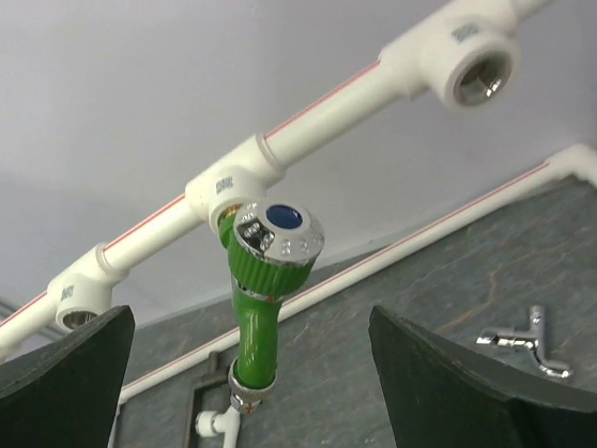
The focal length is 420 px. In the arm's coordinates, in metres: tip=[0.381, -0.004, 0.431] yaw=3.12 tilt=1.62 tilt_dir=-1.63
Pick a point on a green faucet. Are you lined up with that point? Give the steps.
Green faucet: pixel (263, 299)
Where the gripper would land if lowered straight down: below the picture
Offset right in the picture: about -0.009 m
Offset up in the picture: about 0.026 m
Picture right, in the arm's axes = (cos(yaw), sin(yaw)) = (cos(3.12), sin(3.12)) = (-1.000, 0.022)
Picture up, in the arm's axes = (-sin(yaw), cos(yaw)) = (-0.022, -1.000)
Move = offset right * picture right + offset up * picture up = -0.009 * (-1.000, 0.022) + 0.026 * (-0.022, -1.000) = (0.008, -0.026) m
Goal = tip + move = (0.381, -0.004) + (0.008, -0.026) = (0.389, -0.030) m
Length of the move = sqrt(0.008^2 + (-0.026)^2) = 0.027 m
Lined up (within 0.02 m)? 0.027 >= 0.02, so no
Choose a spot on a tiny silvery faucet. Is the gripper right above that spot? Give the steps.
Tiny silvery faucet: pixel (525, 342)
Where the gripper would land if lowered straight down: below the picture
Offset right in the picture: about 0.090 m
Offset up in the picture: about 0.158 m
Picture right, in the arm's axes = (cos(yaw), sin(yaw)) = (cos(3.12), sin(3.12)) = (-1.000, 0.022)
Picture up, in the arm's axes = (-sin(yaw), cos(yaw)) = (-0.022, -1.000)
Move = offset right * picture right + offset up * picture up = 0.090 * (-1.000, 0.022) + 0.158 * (-0.022, -1.000) = (-0.093, -0.156) m
Goal = tip + move = (0.381, -0.004) + (-0.093, -0.156) = (0.288, -0.160) m
Length of the move = sqrt((-0.093)^2 + (-0.156)^2) = 0.182 m
Lined up (within 0.02 m)? 0.182 >= 0.02, so no
